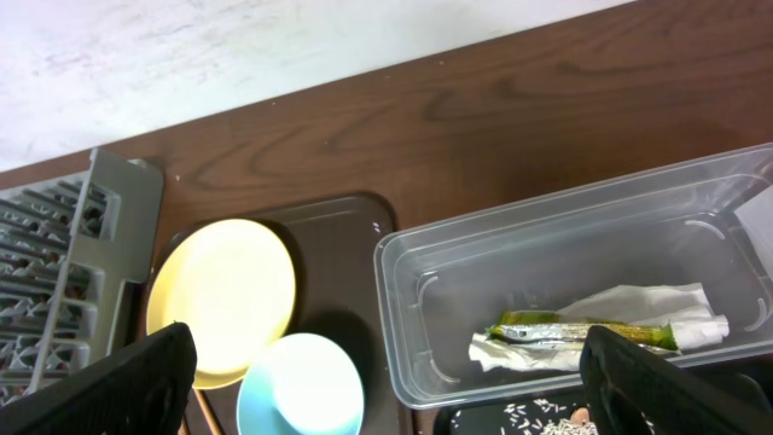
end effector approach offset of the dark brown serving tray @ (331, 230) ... 331 mm
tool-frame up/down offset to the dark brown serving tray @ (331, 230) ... down: 131 mm
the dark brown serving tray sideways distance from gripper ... left: 61 mm
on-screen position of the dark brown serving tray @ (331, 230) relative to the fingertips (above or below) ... above
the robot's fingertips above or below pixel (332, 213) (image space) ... below
